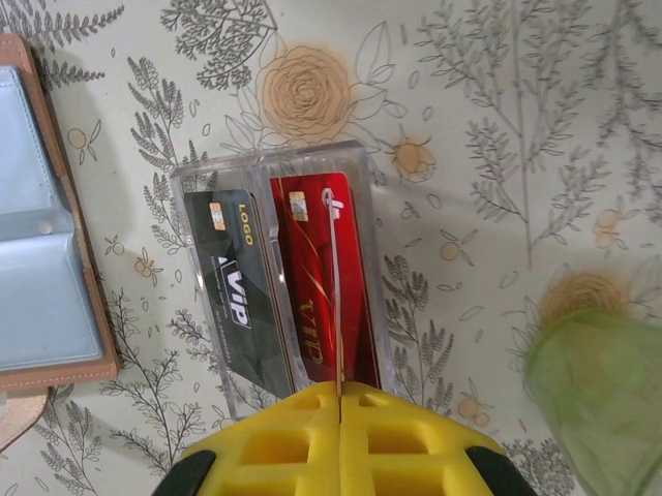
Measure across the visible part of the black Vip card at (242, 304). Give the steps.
Actual size ≈ 8.2 cm
Edge pixels: (217, 191), (262, 388)
Apparent size = √((262 - 217)² + (388 - 191)²) = 202 px
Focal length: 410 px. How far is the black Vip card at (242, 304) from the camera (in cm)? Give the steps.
Distance = focal length · actual size / apparent size = 410 · 8.2 / 202 = 16.6 cm
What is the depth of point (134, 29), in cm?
16.8
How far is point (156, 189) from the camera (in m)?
0.185
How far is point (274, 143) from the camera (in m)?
0.181
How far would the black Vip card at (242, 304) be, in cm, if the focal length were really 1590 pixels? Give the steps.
Distance = focal length · actual size / apparent size = 1590 · 8.2 / 202 = 64.5 cm
